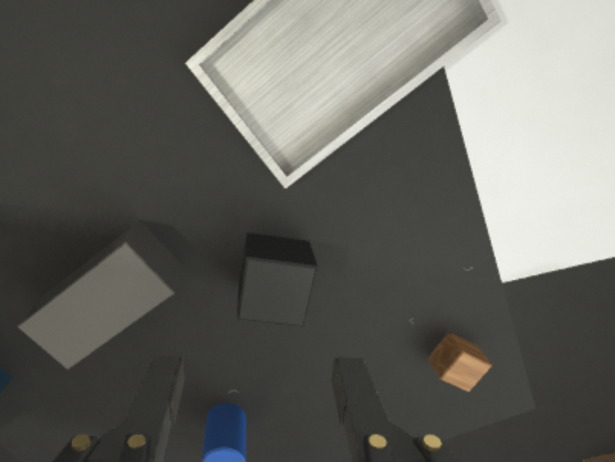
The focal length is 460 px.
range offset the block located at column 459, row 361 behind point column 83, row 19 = 6.2cm
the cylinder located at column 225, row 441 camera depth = 24.8cm
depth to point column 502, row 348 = 28.6cm
